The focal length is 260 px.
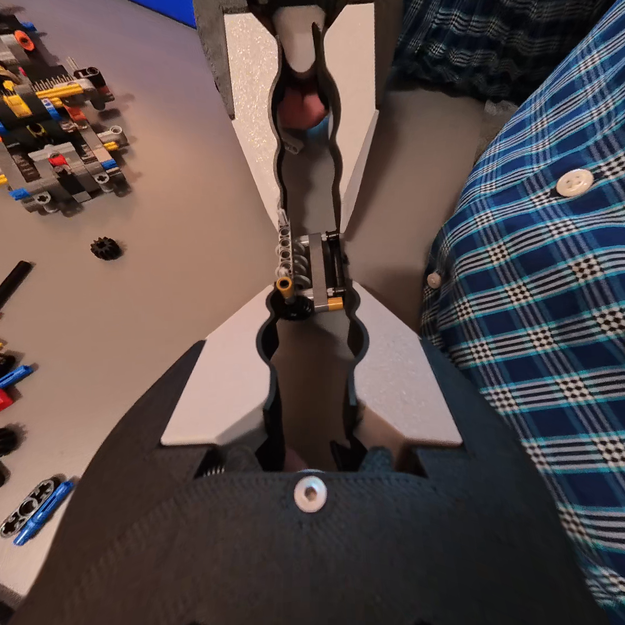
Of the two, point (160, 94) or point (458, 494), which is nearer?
point (458, 494)

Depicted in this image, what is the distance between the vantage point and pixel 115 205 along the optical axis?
17.0cm

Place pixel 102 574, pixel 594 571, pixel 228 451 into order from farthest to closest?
pixel 594 571
pixel 228 451
pixel 102 574

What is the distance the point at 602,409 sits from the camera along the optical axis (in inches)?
3.52

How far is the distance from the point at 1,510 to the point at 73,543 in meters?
0.12

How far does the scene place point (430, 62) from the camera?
0.793ft

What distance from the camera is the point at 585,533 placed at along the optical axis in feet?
0.28

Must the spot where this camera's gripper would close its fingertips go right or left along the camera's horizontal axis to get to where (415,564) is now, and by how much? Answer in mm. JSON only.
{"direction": "right", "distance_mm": 16}

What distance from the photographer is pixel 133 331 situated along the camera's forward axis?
147 mm

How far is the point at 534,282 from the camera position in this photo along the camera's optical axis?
0.352 ft

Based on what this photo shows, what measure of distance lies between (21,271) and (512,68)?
0.41 meters

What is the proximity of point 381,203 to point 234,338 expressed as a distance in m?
0.17

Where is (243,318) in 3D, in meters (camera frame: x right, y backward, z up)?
(-0.027, -0.104, -0.003)

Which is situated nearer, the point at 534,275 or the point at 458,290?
the point at 534,275

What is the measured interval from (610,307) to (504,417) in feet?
0.17

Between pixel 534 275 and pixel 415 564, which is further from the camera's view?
pixel 534 275

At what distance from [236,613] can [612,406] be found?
0.404 feet

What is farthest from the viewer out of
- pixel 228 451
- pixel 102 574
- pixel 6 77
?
pixel 6 77

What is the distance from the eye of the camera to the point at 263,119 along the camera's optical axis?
13.7cm

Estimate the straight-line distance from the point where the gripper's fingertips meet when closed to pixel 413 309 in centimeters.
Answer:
7.7

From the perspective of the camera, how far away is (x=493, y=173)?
5.83 inches

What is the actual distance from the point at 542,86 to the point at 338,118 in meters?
0.13

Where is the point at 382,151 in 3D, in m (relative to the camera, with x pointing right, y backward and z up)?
(0.061, -0.227, 0.139)

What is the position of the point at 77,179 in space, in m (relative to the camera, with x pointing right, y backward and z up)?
(-0.139, -0.155, 0.079)

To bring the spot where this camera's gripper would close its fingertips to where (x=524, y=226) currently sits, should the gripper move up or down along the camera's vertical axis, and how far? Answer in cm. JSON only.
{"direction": "up", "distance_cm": 2.2}

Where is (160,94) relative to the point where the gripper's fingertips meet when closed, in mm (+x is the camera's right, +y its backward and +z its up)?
(-120, -56, 157)

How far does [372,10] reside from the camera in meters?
0.12
